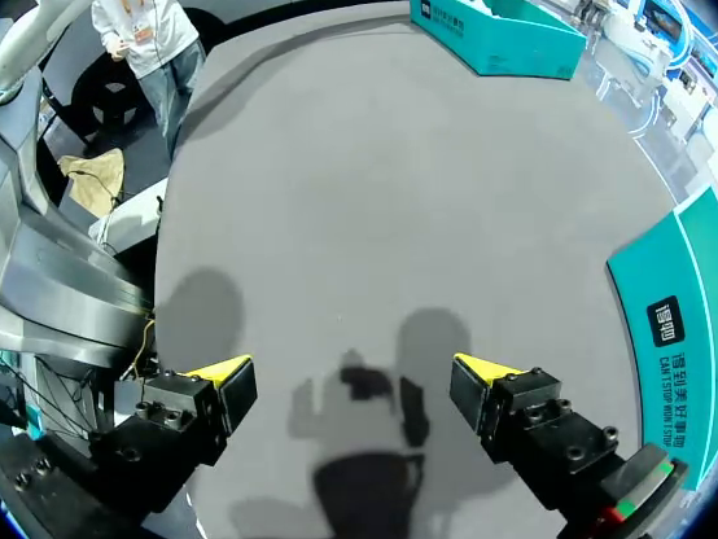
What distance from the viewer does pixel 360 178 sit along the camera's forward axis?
33.5 centimetres

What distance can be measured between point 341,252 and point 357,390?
14.9cm

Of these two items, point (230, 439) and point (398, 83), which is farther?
point (398, 83)

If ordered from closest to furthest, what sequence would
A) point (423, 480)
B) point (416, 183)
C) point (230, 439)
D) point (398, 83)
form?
point (423, 480)
point (230, 439)
point (416, 183)
point (398, 83)

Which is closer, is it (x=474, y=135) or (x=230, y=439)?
(x=230, y=439)

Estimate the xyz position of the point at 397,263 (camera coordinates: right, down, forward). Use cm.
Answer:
(4.1, -0.6, 29.2)

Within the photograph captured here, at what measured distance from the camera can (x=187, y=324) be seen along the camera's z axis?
29.3cm

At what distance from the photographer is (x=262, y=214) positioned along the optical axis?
1.096 feet

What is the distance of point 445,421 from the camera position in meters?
0.231

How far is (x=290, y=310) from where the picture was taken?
28.7 centimetres

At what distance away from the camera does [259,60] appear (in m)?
0.509

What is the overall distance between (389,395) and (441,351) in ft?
0.220

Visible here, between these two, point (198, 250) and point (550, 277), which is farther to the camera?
point (198, 250)

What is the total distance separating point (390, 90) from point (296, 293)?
1.219 ft

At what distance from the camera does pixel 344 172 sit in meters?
0.341

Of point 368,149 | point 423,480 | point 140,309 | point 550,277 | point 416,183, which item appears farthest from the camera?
point 140,309

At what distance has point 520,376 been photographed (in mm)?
74

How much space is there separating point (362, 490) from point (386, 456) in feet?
0.158

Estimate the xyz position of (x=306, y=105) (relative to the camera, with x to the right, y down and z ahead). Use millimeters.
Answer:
(-89, -281, 404)

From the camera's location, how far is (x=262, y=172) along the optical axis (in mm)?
359

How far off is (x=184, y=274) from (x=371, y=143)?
1.035 feet

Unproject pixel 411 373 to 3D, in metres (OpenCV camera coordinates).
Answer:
(0.052, 0.102, 0.252)

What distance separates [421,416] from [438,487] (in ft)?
0.285
